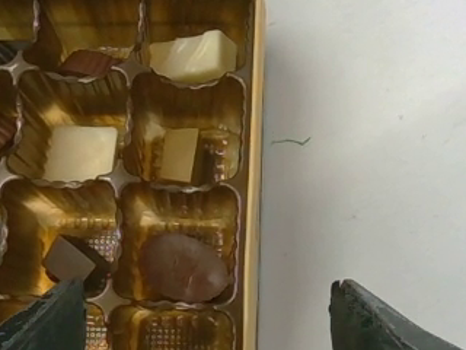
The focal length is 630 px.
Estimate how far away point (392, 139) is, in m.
0.273
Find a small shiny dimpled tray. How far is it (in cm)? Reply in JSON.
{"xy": [21, 145], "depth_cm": 23.5}
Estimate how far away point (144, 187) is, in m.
0.232
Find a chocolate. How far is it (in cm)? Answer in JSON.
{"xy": [178, 261], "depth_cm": 24.3}
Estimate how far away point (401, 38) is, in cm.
28.3
